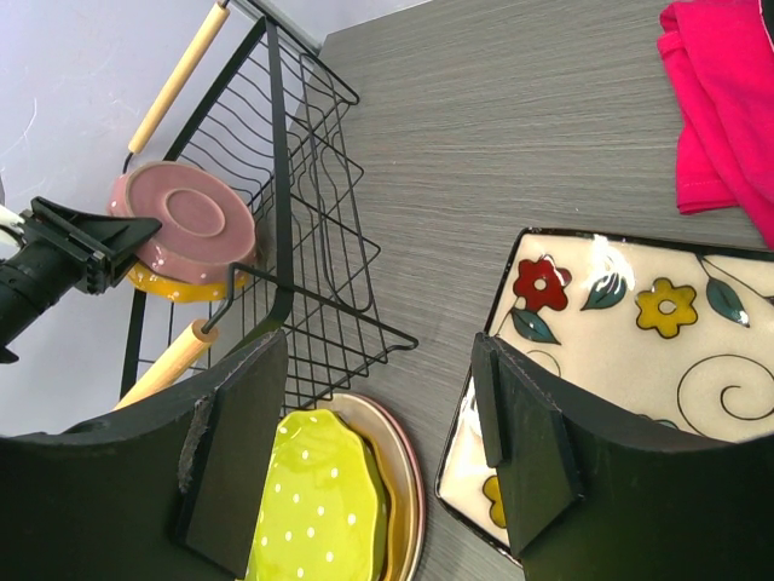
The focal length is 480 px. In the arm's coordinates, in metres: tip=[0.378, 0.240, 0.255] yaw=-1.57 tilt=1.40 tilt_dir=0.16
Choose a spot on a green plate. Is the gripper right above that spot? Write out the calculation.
Green plate: pixel (321, 531)
Going straight down, the gripper lands at: (622, 441)
Error right in the picture ≈ -0.242 m
Error up in the picture ≈ -0.056 m
Picture right, in the arm's axes = (cos(yaw), sin(yaw)) = (cos(-1.57), sin(-1.57)) = (0.001, -1.000)
Picture up, in the arm's axes = (-sin(yaw), cos(yaw)) = (1.000, 0.001)
Move = error right * picture right + error up * picture up = -0.242 * (0.001, -1.000) + (-0.056) * (1.000, 0.001) = (-0.056, 0.242) m
New position = tip + move = (0.378, 0.240) + (-0.056, 0.242) = (0.322, 0.482) m
Length of the move = sqrt((-0.056)^2 + 0.242^2) = 0.248 m
Lined up (within 0.02 m)? 0.248 >= 0.02, so no
